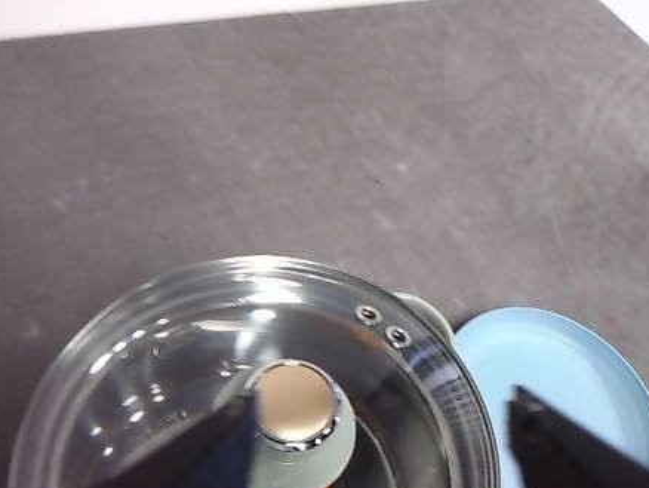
Of the pair point (563, 355) and point (177, 424), the one farther out is point (563, 355).
Of point (292, 85) and point (436, 405), the one nearer the lens is point (436, 405).
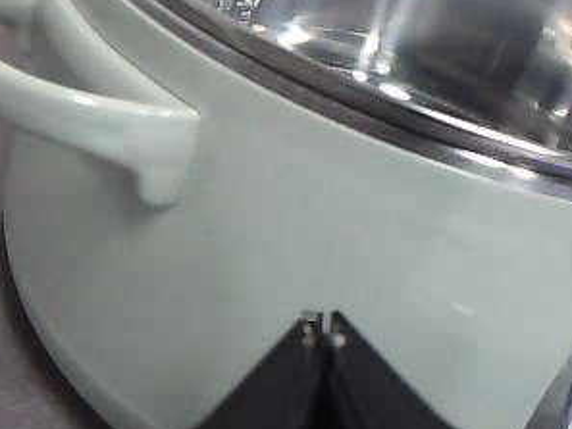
Of the pair point (76, 110) and point (183, 354), the one farther out is point (183, 354).
Of point (305, 414) and point (18, 206), the one nearer the lens is point (305, 414).
